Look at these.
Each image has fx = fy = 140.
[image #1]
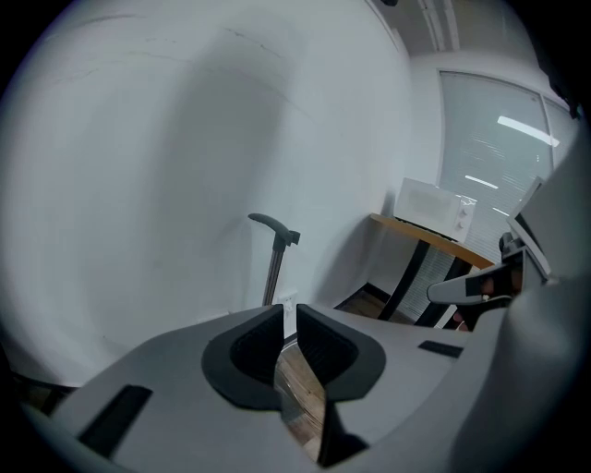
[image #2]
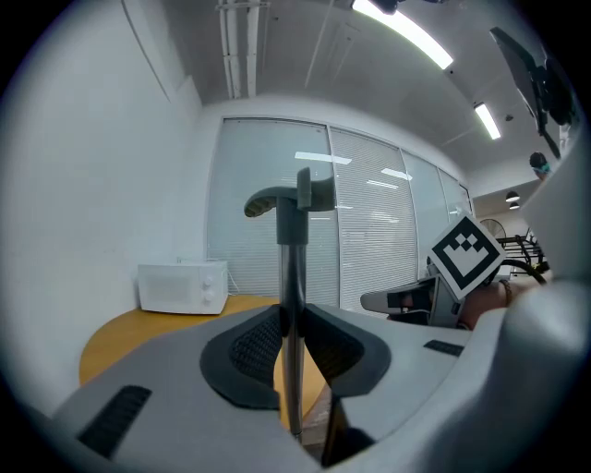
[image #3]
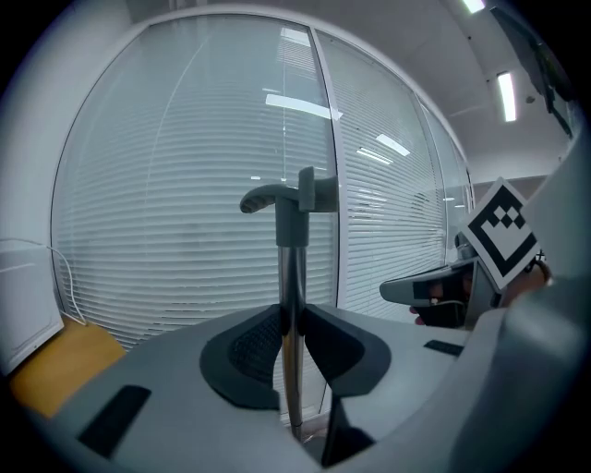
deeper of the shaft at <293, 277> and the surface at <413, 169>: the surface at <413, 169>
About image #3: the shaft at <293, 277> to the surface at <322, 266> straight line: 30.3 cm
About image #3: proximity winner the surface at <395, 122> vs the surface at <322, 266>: the surface at <322, 266>
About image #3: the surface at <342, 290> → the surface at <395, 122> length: 87.9 cm
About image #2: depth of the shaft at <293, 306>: 9.6 cm
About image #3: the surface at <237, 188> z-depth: 30.5 cm
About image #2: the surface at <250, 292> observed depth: 95.3 cm
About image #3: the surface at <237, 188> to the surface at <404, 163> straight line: 74.2 cm
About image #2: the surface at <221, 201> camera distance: 98.4 cm
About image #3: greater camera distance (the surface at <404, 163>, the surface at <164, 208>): the surface at <404, 163>
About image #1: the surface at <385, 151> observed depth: 57.5 cm
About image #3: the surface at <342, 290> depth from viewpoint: 40.2 cm
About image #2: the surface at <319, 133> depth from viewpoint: 120.6 cm
